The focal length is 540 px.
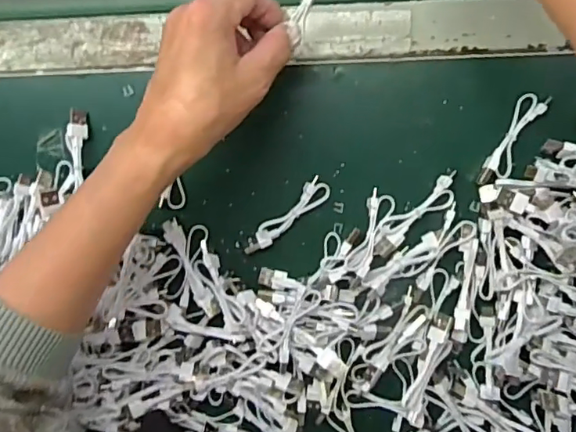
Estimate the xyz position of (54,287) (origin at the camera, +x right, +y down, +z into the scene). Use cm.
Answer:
(-13.1, 4.0, 30.0)

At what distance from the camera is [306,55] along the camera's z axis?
1.340ft

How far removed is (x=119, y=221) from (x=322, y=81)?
18.8cm

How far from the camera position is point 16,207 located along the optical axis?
16.22 inches

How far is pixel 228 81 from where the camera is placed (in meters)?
0.309

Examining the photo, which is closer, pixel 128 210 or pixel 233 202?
pixel 128 210

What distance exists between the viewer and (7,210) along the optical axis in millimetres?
412

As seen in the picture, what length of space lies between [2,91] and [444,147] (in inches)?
13.46

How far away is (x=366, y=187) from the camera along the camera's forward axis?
0.409 metres

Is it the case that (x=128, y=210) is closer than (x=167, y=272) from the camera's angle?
Yes

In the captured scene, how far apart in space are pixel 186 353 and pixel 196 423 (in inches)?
2.28

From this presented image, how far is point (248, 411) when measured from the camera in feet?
1.404

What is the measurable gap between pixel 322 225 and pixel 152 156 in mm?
158

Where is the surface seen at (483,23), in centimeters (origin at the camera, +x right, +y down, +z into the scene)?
(14.4, -14.2, 39.5)

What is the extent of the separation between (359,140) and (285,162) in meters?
0.059

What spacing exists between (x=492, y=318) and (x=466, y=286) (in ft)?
0.096

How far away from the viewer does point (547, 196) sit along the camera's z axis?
1.242 ft

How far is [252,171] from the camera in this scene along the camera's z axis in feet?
1.359

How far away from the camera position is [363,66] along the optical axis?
0.401 meters

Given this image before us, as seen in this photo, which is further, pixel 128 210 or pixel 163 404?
pixel 163 404

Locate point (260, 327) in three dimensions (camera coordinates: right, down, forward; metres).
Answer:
(-0.021, 0.085, 0.409)
